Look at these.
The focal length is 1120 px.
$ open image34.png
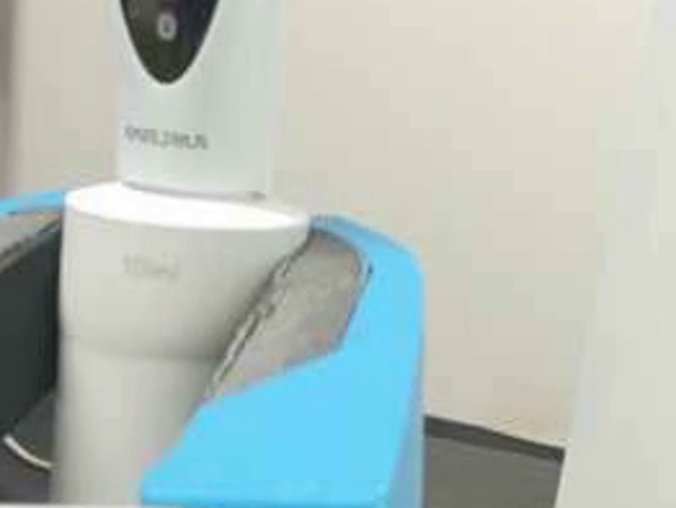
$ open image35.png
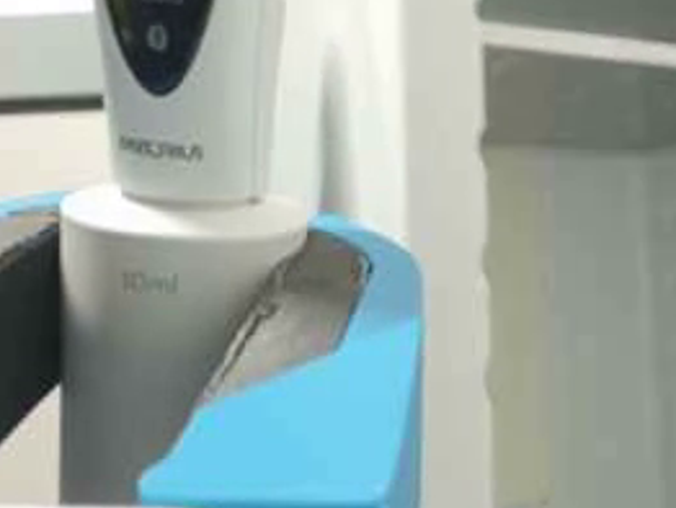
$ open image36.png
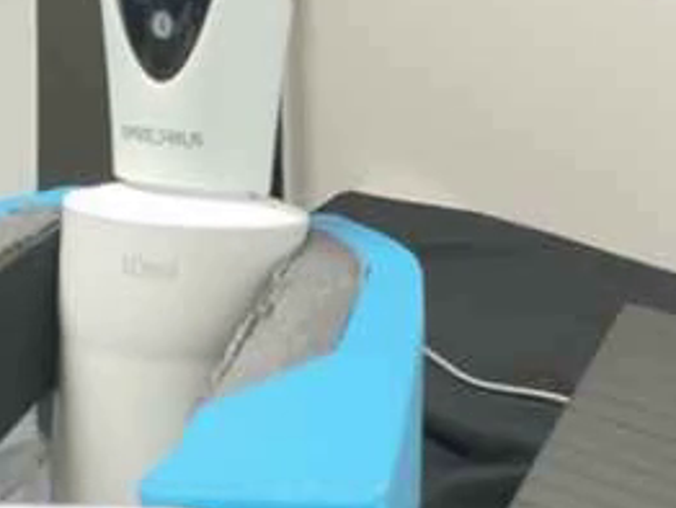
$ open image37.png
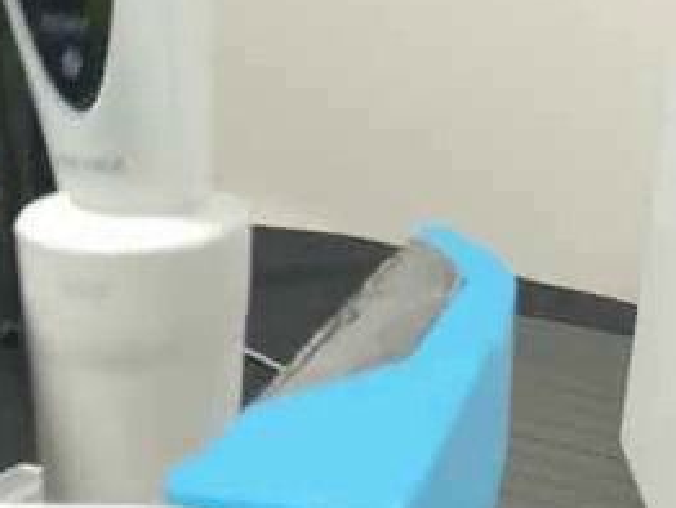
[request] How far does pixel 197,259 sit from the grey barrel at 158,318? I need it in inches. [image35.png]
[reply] 0.3
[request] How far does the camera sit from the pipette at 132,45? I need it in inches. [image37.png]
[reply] 7.1
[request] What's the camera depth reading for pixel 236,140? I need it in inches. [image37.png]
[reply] 46.4
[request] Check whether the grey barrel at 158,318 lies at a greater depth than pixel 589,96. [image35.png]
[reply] No
